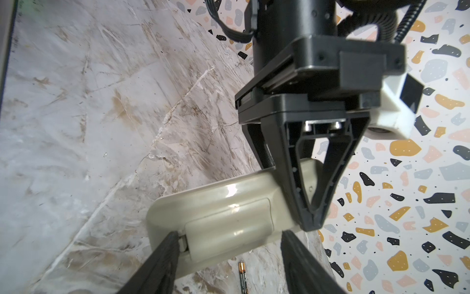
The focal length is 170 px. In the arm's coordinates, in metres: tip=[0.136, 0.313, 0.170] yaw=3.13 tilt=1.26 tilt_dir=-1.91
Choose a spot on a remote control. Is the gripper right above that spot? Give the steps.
Remote control: at (223, 203)
Going straight down, the gripper lands at: (220, 241)
Offset right in the picture ≈ -0.005 m
Offset up in the picture ≈ 0.018 m
Picture right, in the arm's axes = (cos(yaw), sin(yaw)) = (cos(3.13), sin(3.13)) = (-1.000, 0.012)
Picture up, in the arm's axes = (-sin(yaw), cos(yaw)) = (-0.012, -1.000)
Move = offset right × picture right + offset up × picture up = -0.005 × (-1.000, 0.012) + 0.018 × (-0.012, -1.000) = (0.005, -0.018) m
New position = tip + move = (0.136, 0.313) + (0.005, -0.018) = (0.141, 0.295) m
Length of the move = √(0.005² + (-0.018)²) = 0.019 m
Lined up (within 0.02 m)? 0.019 < 0.02, so yes
